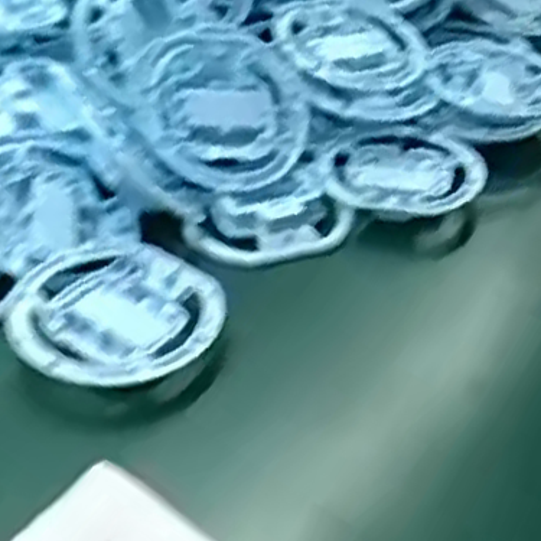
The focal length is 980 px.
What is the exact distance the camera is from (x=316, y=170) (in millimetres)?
633

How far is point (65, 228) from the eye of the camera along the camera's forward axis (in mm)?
588

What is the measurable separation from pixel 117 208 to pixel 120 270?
0.059 m

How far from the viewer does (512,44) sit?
75.3cm

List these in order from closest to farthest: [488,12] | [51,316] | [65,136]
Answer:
[51,316], [65,136], [488,12]

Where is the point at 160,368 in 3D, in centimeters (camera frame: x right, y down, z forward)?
(-5.5, 4.9, 49.8)

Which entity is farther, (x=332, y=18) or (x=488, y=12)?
(x=488, y=12)

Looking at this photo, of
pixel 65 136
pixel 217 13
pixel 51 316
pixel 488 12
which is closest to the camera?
pixel 51 316

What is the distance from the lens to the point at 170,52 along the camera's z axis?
0.609m

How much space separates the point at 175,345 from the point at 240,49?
8.67 inches

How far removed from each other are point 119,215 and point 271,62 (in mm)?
147

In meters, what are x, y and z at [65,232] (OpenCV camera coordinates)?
(-0.119, -0.022, 0.586)

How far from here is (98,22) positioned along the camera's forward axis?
665 mm

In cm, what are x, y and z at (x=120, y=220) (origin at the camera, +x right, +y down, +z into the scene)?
(-9.1, -3.1, 60.6)

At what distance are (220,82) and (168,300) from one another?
170 mm

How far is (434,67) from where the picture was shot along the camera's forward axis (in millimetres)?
690

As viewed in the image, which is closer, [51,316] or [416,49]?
[51,316]

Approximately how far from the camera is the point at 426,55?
27.72 inches

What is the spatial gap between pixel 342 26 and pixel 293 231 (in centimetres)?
19.3

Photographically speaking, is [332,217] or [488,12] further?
[488,12]

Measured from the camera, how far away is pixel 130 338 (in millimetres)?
520

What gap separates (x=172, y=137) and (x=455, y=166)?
7.35 inches

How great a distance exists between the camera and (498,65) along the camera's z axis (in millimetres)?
713
